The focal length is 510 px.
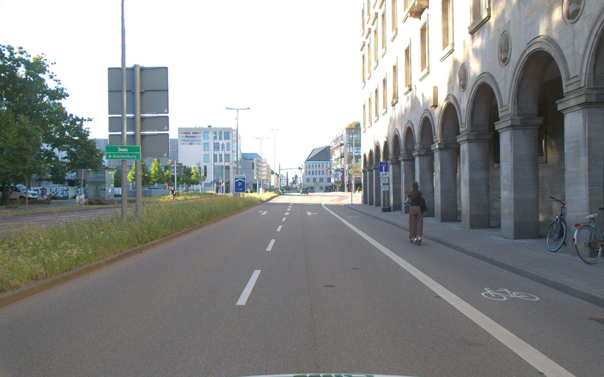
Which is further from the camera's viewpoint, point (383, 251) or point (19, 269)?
point (383, 251)

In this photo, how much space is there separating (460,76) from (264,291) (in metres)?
13.1

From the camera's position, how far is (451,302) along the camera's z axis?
7005 millimetres

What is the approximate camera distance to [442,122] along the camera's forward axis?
828 inches

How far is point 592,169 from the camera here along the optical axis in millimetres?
10362

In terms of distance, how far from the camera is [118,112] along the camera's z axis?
16864 mm

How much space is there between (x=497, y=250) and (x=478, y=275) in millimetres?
2917

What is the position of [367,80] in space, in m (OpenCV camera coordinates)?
(5.13, -8.43, 42.74)

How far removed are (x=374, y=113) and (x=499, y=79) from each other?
24031 millimetres

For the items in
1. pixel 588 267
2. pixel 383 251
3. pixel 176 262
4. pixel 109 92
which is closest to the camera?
pixel 588 267

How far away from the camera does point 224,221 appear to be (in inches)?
913

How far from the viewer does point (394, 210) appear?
3185 cm

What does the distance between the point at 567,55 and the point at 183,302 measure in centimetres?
958

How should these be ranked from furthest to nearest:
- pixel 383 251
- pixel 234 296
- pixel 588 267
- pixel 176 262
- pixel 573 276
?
pixel 383 251
pixel 176 262
pixel 588 267
pixel 573 276
pixel 234 296

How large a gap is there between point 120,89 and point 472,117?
12.0 m

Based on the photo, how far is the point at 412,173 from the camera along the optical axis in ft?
93.6

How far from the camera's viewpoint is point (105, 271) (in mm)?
9424

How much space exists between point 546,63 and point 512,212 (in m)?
3.90

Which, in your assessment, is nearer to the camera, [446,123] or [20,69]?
[446,123]

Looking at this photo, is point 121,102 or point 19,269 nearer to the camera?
point 19,269

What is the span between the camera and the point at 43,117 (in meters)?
48.3

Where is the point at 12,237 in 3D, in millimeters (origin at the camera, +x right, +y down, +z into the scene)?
(-6310, 1058, 10875)

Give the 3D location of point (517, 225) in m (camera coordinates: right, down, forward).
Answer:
(5.78, 1.04, 13.98)
